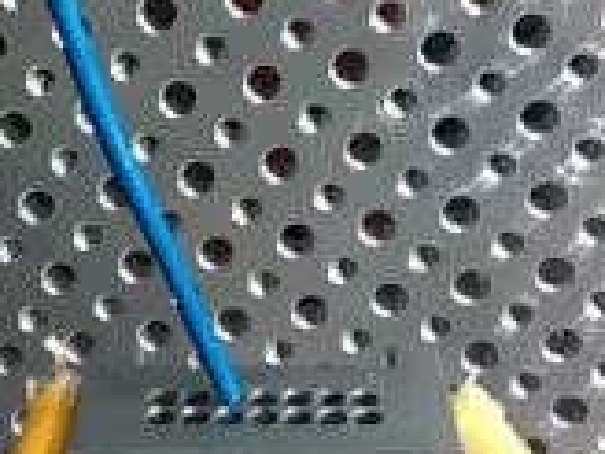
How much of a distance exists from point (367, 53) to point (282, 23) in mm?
20

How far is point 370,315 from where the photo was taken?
0.28m

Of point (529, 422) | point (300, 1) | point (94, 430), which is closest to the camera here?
point (94, 430)

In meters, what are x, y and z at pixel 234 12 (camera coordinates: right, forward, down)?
(-0.015, 0.249, -0.048)

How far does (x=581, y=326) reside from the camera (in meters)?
0.28

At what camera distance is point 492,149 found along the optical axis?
261 mm

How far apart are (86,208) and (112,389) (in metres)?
0.15

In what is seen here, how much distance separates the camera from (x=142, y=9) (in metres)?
0.25

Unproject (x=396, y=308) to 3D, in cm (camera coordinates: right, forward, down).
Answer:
(2.4, 28.0, 2.0)

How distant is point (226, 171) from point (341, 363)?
59 mm

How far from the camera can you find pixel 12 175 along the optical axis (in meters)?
0.26

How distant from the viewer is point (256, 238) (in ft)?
0.89

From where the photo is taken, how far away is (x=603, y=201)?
10.45 inches

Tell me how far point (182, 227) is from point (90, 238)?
0.02 m

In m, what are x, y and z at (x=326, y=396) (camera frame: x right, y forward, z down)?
(0.003, 0.119, 0.018)

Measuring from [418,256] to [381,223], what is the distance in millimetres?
12

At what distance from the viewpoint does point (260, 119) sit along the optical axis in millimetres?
258

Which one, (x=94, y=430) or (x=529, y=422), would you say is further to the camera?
(x=529, y=422)

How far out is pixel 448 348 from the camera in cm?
28.2

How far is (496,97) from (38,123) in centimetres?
10.6

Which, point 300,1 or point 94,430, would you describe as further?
point 300,1

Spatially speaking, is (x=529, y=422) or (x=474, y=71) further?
(x=529, y=422)

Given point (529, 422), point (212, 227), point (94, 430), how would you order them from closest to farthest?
1. point (94, 430)
2. point (212, 227)
3. point (529, 422)
